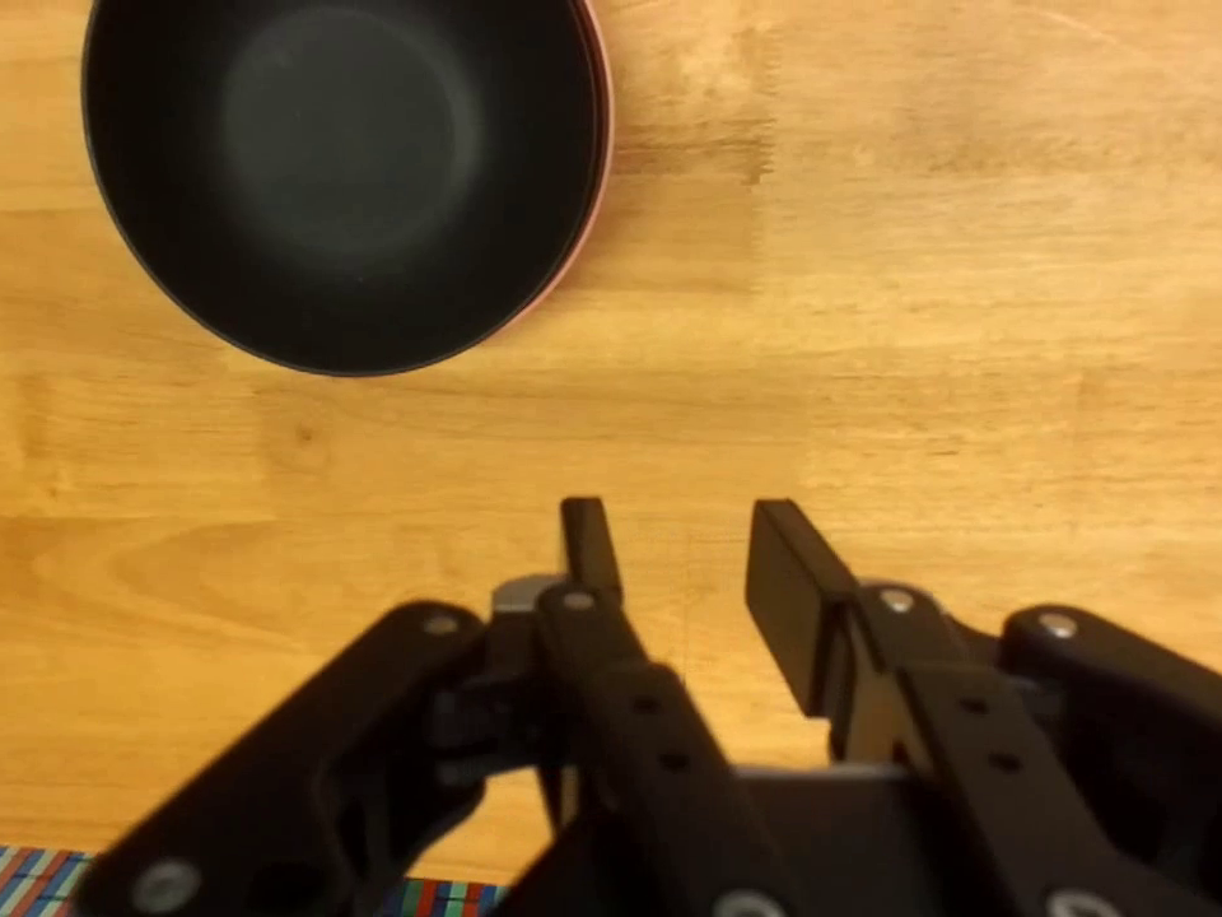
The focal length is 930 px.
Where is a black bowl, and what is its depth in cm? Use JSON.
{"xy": [348, 166], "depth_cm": 40.2}
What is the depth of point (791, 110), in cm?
37.2
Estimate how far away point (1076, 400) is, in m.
0.394
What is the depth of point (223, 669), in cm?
51.0
